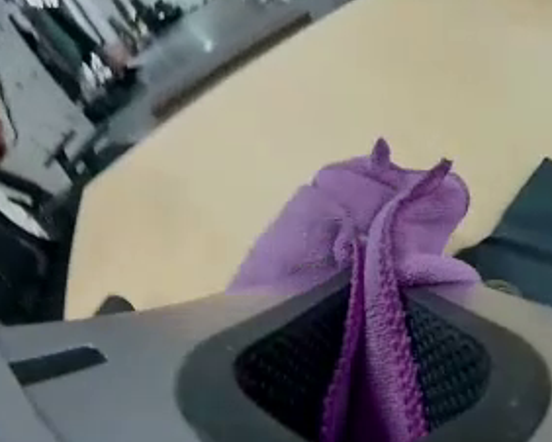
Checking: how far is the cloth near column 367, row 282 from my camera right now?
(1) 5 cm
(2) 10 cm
(2)

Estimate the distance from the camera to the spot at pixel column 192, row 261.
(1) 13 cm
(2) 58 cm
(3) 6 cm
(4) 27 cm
(4)

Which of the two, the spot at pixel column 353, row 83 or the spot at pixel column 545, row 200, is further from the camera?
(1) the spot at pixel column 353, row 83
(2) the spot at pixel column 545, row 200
(1)

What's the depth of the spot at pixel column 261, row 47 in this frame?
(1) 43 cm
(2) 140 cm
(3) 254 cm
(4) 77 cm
(3)

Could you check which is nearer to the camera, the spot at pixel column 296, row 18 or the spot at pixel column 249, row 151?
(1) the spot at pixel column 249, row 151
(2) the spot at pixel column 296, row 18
(1)

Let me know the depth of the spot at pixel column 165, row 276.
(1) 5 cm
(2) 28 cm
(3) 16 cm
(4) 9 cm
(2)

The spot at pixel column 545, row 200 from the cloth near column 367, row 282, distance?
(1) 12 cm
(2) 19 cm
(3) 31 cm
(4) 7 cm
(1)

